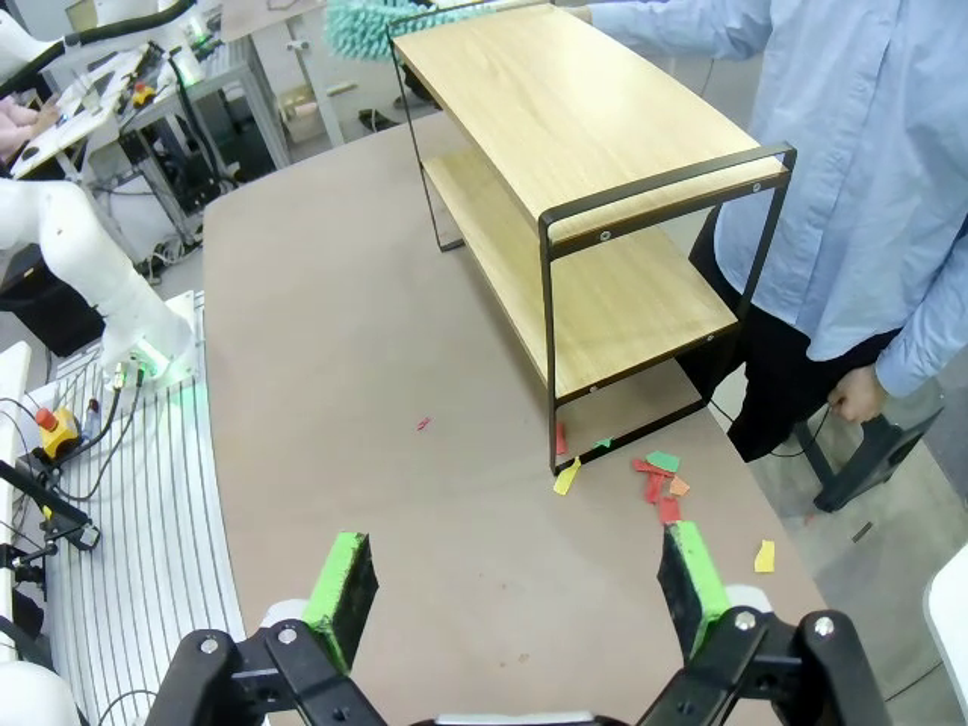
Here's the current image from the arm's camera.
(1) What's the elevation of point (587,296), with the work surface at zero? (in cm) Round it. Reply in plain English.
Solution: Measured up from the work surface, point (587,296) is at 16cm.
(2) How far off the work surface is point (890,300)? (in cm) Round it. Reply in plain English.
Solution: Point (890,300) is 15cm above the work surface.
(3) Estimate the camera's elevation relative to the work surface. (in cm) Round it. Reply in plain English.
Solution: The lens's height over the work surface is 57cm.
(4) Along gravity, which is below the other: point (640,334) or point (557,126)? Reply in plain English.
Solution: Of point (640,334) and point (557,126), point (640,334) is lower.
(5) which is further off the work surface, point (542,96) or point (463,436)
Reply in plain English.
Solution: The one that's higher is point (542,96).
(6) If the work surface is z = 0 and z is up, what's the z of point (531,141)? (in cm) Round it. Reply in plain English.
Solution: Measured up from the work surface, point (531,141) is at 34cm.
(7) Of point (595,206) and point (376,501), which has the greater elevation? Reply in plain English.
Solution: Of point (595,206) and point (376,501), point (595,206) is higher.
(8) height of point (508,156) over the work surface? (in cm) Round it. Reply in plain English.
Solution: Measured up from the work surface, point (508,156) is at 34cm.
